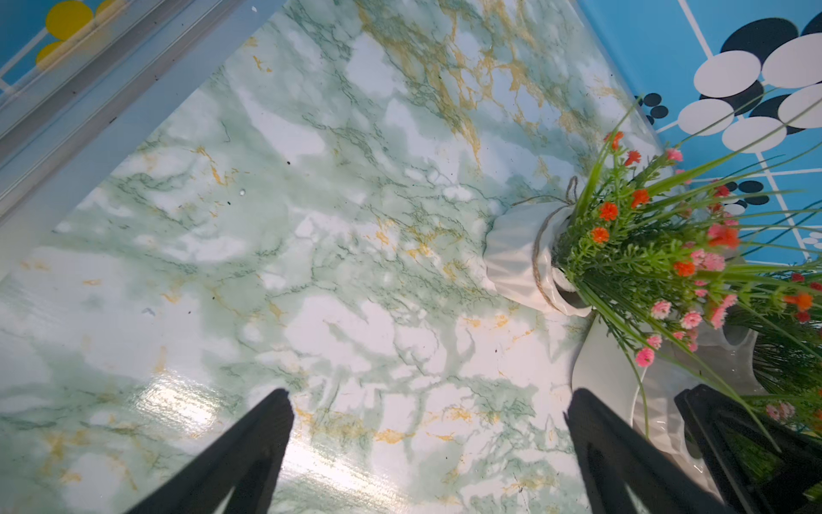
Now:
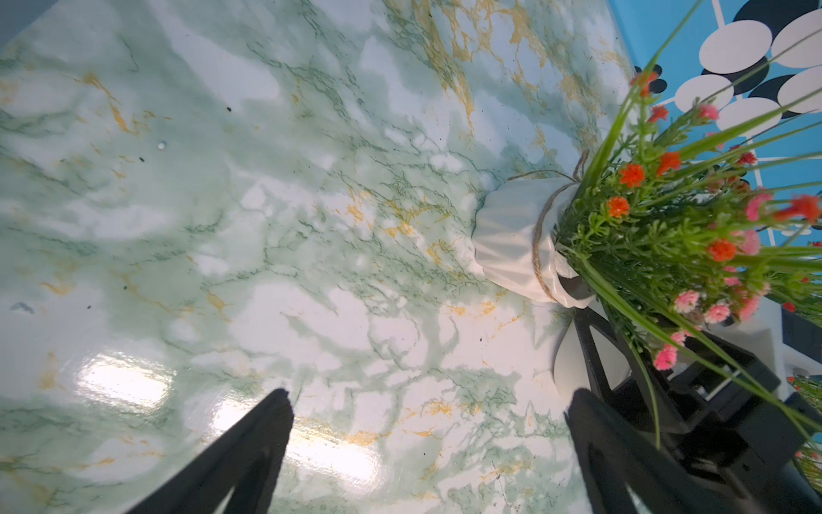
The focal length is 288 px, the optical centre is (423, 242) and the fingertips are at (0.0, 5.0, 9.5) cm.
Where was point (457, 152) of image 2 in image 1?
[467, 184]
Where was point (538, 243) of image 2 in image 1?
[536, 258]
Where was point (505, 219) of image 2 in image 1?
[509, 239]
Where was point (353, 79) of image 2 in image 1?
[379, 132]
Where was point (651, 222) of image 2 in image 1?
[627, 245]
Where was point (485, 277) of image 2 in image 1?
[497, 292]
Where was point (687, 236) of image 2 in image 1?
[652, 257]
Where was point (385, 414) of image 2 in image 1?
[409, 416]
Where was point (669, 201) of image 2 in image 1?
[648, 226]
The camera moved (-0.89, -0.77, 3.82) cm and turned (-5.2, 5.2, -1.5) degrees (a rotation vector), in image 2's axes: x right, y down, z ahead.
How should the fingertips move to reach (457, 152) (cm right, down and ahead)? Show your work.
Same point in image 1: (467, 184)
Lens distortion: small
With the camera's turn undone = (467, 184) rotated by (5.2, -5.2, 1.5) degrees = (443, 158)
Parallax in x = 443 - 457 = -14 px
Pixels from centre = 443 - 423 = 20 px
Depth = (focal length * move right - pixels from centre * move ahead) / parallax = (288 * (-0.89) - 20 * 3.82) / (-14) = (-256.32 - 76.4) / (-14) = -332.72 / (-14) = 23.8 cm
Right of the camera: about 2.8 cm
Down from the camera: about -6.9 cm
From the fingertips = (right, down, depth) - fingertips = (2.8, -6.9, 23.8) - (0.0, 5.0, 9.5) = (2.8, -11.9, 14.3) cm
Would the fingertips close on that exact spot? no
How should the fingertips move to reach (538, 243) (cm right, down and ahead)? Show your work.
Same point in image 1: (536, 258)
Lens distortion: small
With the camera's turn undone = (536, 258) rotated by (5.2, -5.2, 1.5) degrees = (507, 234)
Parallax in x = 507 - 538 = -31 px
Pixels from centre = 507 - 423 = 84 px
Depth = (focal length * move right - pixels from centre * move ahead) / parallax = (288 * (-0.89) - 84 * 3.82) / (-31) = (-256.32 - 320.88) / (-31) = -577.2 / (-31) = 18.6 cm
Right of the camera = (x - centre x) * depth / focal length = (538 - 423) * 18.6 / 288 = 7.4 cm
Down from the camera = (y - centre y) * depth / focal length = (243 - 242) * 18.6 / 288 = 0.1 cm
From the fingertips = (right, down, depth) - fingertips = (7.4, 0.1, 18.6) - (0.0, 5.0, 9.5) = (7.4, -4.9, 9.1) cm
Would the fingertips close on that exact spot? no
